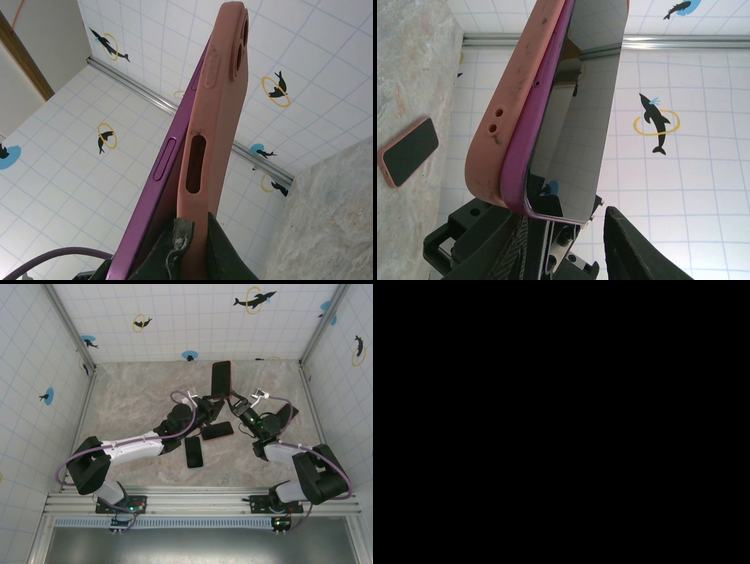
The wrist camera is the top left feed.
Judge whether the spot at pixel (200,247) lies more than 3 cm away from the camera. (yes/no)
Yes
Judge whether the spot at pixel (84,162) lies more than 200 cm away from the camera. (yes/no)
No
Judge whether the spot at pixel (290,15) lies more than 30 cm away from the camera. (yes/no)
Yes
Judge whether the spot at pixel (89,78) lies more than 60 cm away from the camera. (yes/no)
Yes
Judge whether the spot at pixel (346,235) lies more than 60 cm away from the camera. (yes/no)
No
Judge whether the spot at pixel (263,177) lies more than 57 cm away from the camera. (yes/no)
Yes
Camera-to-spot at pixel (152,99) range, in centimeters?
Roughly 93.5 cm
